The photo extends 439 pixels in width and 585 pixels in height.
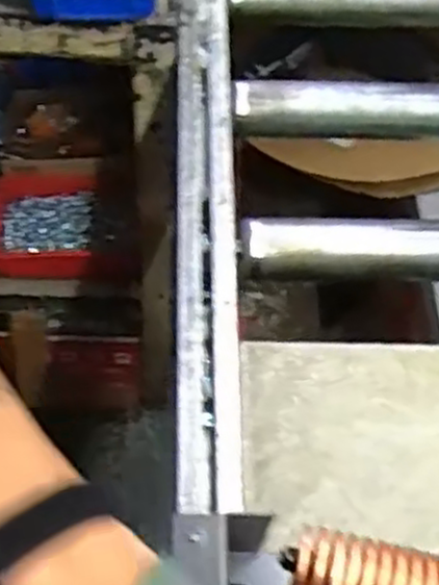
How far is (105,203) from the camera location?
3.371ft

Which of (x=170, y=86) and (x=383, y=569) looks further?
(x=170, y=86)

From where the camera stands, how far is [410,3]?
2.557ft

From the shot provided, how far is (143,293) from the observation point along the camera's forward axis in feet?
3.345

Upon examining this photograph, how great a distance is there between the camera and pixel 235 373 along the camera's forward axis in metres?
0.539

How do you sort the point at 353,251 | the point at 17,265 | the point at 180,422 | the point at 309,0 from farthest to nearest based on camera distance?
the point at 17,265 → the point at 309,0 → the point at 353,251 → the point at 180,422

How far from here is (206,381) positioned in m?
0.535

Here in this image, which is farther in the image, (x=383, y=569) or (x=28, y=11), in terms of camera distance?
(x=28, y=11)

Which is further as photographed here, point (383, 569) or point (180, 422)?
point (180, 422)

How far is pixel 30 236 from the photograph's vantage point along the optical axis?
3.311 feet

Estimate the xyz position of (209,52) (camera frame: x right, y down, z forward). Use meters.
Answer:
(-0.009, -0.205, 0.682)

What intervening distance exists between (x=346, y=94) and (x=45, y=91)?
1.588 feet

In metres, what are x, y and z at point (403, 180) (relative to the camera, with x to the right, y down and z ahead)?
(0.210, -0.128, 0.927)

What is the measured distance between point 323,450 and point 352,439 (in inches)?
1.08

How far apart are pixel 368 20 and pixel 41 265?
47.4 centimetres

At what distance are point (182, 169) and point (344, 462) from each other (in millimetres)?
262

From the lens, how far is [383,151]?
0.913 metres

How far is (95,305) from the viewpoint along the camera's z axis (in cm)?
103.0

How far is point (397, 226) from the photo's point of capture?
632 millimetres

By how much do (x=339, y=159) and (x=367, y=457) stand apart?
481 mm

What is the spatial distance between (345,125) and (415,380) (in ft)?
0.859

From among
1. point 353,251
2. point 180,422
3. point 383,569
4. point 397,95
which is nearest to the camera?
point 383,569

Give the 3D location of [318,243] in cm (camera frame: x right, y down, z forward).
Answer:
(7.5, -3.8, 61.5)
